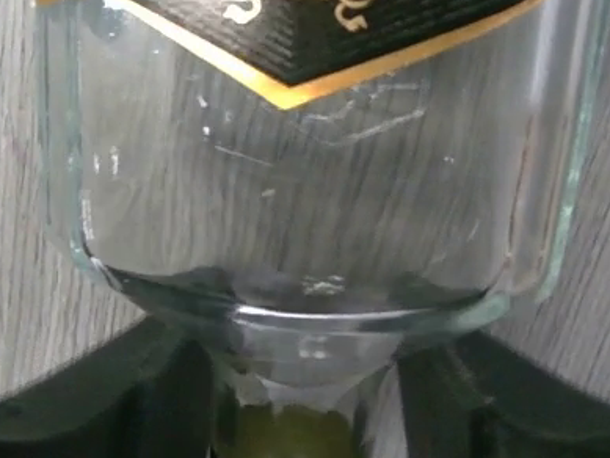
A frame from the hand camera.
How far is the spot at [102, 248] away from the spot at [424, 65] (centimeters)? My estimate is 4.6 cm.
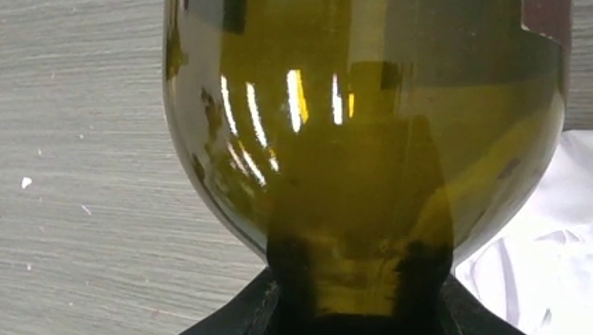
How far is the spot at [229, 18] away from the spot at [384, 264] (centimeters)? My estimate is 4.3 cm.
